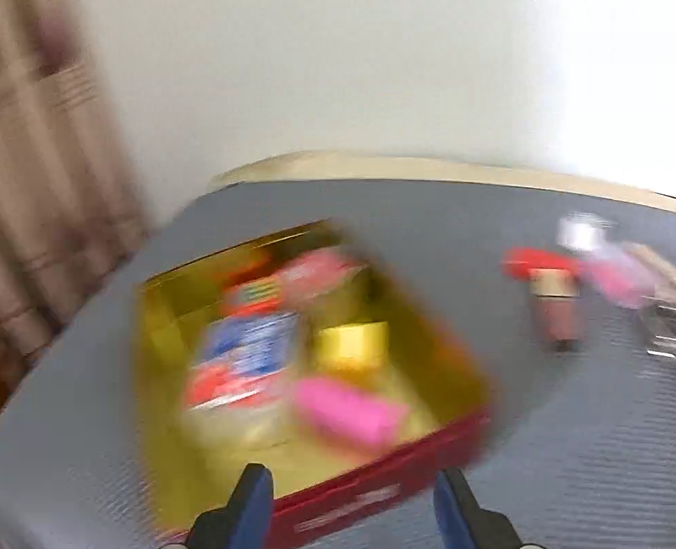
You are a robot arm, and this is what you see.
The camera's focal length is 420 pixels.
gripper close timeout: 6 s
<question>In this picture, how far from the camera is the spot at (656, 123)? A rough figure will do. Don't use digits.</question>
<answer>Forty-two centimetres.</answer>
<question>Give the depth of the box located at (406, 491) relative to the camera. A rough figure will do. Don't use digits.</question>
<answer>Twenty-one centimetres.</answer>
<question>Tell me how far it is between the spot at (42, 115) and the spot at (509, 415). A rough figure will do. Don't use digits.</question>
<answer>Eighty-one centimetres.</answer>
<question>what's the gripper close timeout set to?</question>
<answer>It's set to 6 s.</answer>
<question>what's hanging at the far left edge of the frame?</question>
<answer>a brownish curtain</answer>
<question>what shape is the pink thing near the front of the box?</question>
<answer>It's roughly cylindrical.</answer>
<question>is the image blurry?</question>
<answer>Yes, it's noticeably blurred.</answer>
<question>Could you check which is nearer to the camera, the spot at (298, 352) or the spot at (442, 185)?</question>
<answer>The spot at (298, 352).</answer>
